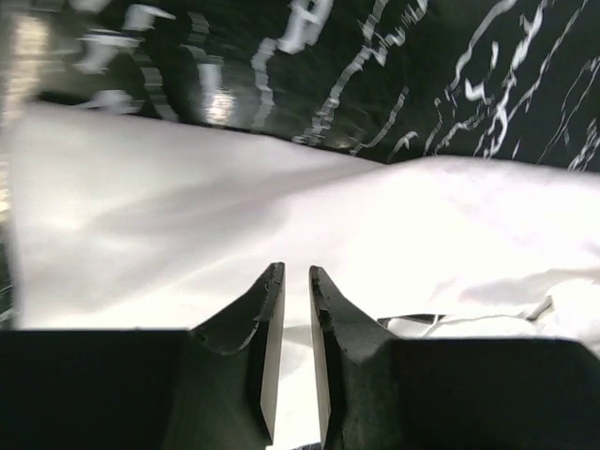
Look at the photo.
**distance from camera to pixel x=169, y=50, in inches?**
5 inches.

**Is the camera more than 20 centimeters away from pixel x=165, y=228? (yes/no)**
No.

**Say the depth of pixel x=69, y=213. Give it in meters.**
0.15 meters.

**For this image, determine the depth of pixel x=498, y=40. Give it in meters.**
0.19 meters.

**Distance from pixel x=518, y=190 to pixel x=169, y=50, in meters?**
0.23 meters.

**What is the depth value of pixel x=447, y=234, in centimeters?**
24 centimeters.

